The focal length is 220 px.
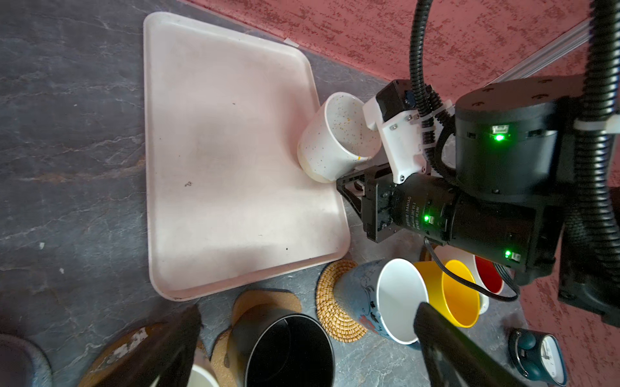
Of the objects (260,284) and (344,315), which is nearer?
(260,284)

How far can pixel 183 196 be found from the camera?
0.900ft

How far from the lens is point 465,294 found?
32.3 cm

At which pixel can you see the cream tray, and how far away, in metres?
(218, 150), 0.311 metres

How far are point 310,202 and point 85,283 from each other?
0.894ft

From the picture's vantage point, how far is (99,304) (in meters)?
0.215

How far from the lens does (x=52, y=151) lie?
0.233 metres

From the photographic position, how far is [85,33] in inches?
11.08

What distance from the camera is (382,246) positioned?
40.0 centimetres

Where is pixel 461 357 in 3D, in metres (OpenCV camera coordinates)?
(0.048, 0.048, 0.068)

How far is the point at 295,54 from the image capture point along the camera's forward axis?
0.432 meters

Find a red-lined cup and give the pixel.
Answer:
(488, 278)

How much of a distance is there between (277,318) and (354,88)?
0.464m

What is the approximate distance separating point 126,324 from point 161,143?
0.636ft

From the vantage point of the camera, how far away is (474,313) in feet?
0.990

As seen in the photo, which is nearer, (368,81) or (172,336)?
(172,336)

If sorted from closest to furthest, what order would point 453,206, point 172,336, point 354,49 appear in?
point 172,336 < point 453,206 < point 354,49

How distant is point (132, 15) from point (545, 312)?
1.040 metres

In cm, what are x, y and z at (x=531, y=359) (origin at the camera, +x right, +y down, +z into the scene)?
(44.7, 31.3, 43.5)
